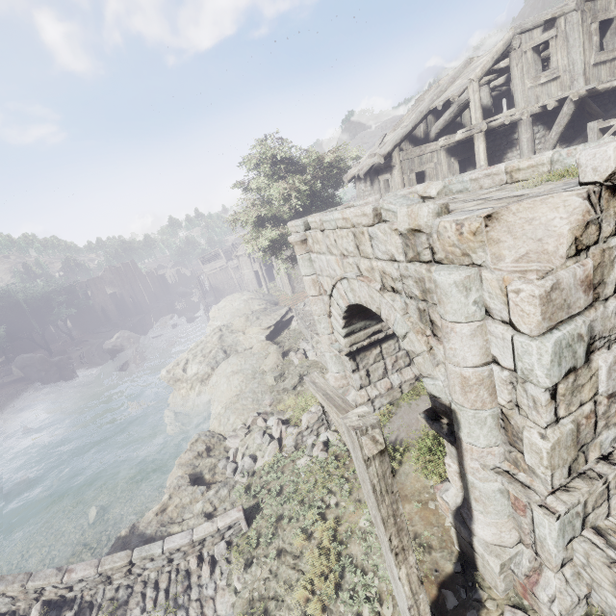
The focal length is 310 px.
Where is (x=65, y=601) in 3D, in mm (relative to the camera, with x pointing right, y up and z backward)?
(-5769, -6984, -7340)

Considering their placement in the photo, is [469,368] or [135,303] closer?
[469,368]

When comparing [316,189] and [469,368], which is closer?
[469,368]

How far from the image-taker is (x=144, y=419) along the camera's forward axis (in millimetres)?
21812

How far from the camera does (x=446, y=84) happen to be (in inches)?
569

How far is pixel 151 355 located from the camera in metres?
39.4

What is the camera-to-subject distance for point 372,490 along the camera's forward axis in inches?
120

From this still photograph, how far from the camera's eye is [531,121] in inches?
513

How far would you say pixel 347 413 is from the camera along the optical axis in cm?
312

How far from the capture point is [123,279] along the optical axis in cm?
7506

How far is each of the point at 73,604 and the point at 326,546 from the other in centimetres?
618

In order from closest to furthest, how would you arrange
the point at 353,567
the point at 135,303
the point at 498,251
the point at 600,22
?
the point at 498,251 → the point at 353,567 → the point at 600,22 → the point at 135,303

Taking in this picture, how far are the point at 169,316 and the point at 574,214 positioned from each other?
197 feet

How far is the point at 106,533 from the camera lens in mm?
11984

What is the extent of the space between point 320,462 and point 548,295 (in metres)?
7.86

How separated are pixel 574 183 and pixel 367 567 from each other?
291 inches

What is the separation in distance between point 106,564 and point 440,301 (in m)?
9.90

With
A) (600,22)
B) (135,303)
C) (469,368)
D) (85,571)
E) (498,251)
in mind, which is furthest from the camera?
(135,303)

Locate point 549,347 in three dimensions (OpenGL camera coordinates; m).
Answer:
(2.39, -0.40, -3.06)

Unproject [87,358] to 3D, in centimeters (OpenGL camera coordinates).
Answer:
(-3326, -761, -4638)

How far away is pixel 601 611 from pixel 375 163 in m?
17.1

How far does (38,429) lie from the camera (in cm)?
2505

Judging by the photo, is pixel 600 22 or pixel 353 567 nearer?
pixel 353 567
